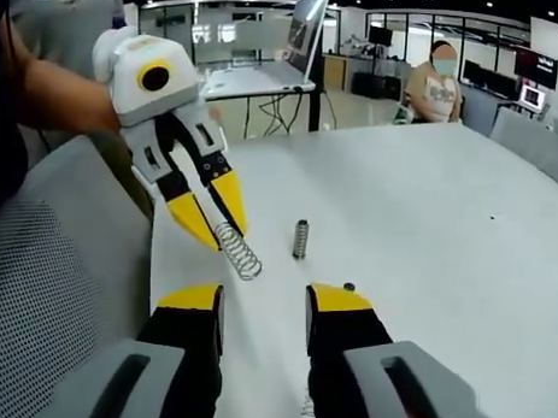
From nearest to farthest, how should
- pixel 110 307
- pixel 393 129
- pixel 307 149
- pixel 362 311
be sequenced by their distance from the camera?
pixel 362 311 → pixel 110 307 → pixel 307 149 → pixel 393 129

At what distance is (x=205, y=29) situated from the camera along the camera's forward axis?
418.2 centimetres

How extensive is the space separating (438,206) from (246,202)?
362 millimetres

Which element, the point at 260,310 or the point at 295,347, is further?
the point at 260,310

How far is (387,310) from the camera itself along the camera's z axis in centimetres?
26.1

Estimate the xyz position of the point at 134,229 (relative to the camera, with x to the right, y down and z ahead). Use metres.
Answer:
(-0.199, 0.034, 0.314)

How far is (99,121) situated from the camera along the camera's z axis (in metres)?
0.242

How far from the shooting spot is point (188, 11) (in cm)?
397.2

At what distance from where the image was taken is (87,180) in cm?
24.2

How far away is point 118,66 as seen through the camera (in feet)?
0.461

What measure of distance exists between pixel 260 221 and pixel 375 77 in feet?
15.981

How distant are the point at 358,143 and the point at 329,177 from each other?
0.214 m

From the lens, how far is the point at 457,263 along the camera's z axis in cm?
30.9

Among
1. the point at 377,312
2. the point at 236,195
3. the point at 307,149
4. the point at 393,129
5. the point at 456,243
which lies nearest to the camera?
the point at 236,195

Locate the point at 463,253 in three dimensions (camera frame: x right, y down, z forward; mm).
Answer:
(292, 80, 323)

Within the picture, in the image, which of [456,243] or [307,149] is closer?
[456,243]

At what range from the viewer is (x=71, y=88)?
21.1cm

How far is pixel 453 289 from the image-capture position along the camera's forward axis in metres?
0.272

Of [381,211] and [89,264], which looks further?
[381,211]

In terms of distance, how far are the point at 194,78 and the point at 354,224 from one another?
0.305 meters

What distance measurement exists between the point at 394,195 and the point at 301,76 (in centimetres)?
33.5

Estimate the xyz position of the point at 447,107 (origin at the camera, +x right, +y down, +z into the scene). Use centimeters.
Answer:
(145.4, -79.0, 169.2)

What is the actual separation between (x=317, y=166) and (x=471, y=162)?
513 mm
